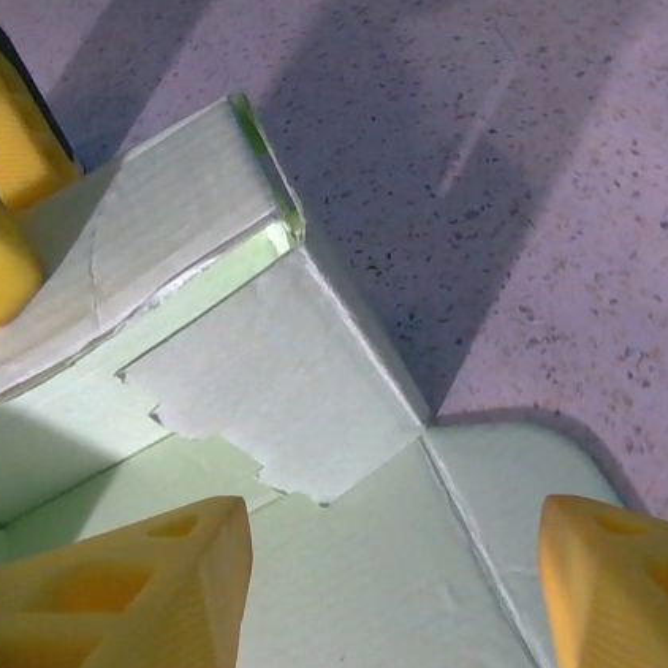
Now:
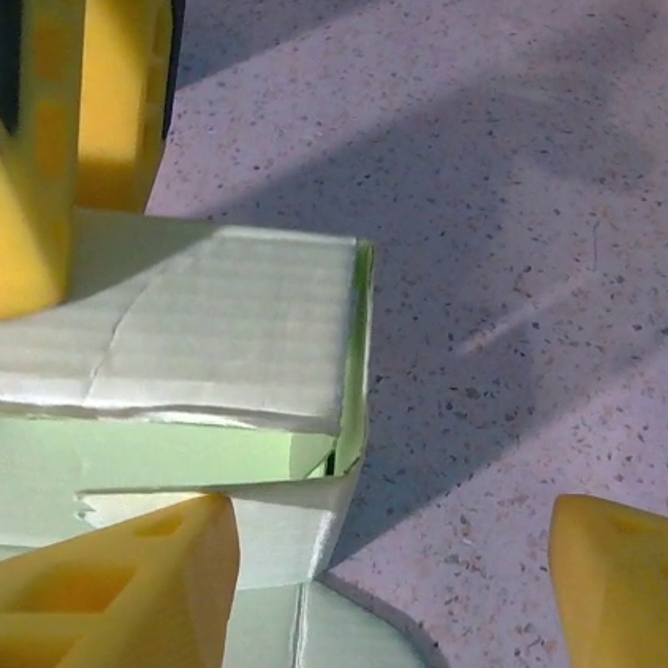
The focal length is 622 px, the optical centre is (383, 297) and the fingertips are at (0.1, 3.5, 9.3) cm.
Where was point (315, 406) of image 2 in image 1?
[256, 213]
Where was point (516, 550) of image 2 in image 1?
[582, 302]
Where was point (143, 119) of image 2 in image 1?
[39, 146]
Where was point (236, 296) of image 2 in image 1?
[161, 189]
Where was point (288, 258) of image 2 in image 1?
[182, 141]
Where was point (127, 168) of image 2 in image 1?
[49, 182]
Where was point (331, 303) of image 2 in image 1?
[229, 144]
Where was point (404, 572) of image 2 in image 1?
[498, 377]
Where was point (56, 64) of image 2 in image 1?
out of view
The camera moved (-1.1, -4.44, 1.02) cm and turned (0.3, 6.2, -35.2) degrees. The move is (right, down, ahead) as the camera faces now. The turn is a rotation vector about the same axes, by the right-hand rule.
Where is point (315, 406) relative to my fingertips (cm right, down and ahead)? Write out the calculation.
Match in image 1: (256, 213)
Lens distortion: small
Without the rotation = (256, 213) rotated by (-0.3, -6.2, 35.2) degrees = (262, 135)
Disparity in y = 135 - 406 = -271 px
Pixels from centre = 135 - 297 = -162 px
Depth = (focal length · move down - pixels from centre · move ahead) / disparity = (622 · (-4.44) - (-162) · 1.02) / (-271) = (-2761.68 - (-165.24)) / (-271) = -2596.44 / (-271) = 9.6 cm
Right of the camera = (x - centre x) · depth / focal length = (315 - 383) · 9.6 / 622 = -1.0 cm
Down from the camera = (y - centre y) · depth / focal length = (406 - 297) · 9.6 / 622 = 1.7 cm
From the fingertips = (right, down, depth) - fingertips = (-1.0, 1.7, 9.6) - (0.1, 3.5, 9.3) = (-1.1, -1.8, 0.3) cm
Would the fingertips close on that exact spot? maybe
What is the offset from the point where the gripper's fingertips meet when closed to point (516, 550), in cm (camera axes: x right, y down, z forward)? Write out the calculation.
Match in image 1: (582, 302)
Lens distortion: small
Without the rotation = (582, 302) rotated by (-0.3, -6.2, 35.2) degrees = (475, 396)
Disparity in y = 396 - 550 = -154 px
Pixels from centre = 396 - 297 = 99 px
Depth = (focal length · move down - pixels from centre · move ahead) / disparity = (622 · (-4.44) - 99 · 1.02) / (-154) = (-2761.68 - 100.98) / (-154) = -2862.66 / (-154) = 18.6 cm
Right of the camera = (x - centre x) · depth / focal length = (516 - 383) · 18.6 / 622 = 4.0 cm
Down from the camera = (y - centre y) · depth / focal length = (550 - 297) · 18.6 / 622 = 7.6 cm
From the fingertips = (right, down, depth) - fingertips = (4.0, 7.6, 18.6) - (0.1, 3.5, 9.3) = (3.9, 4.1, 9.3) cm
Would the fingertips close on that exact spot? no
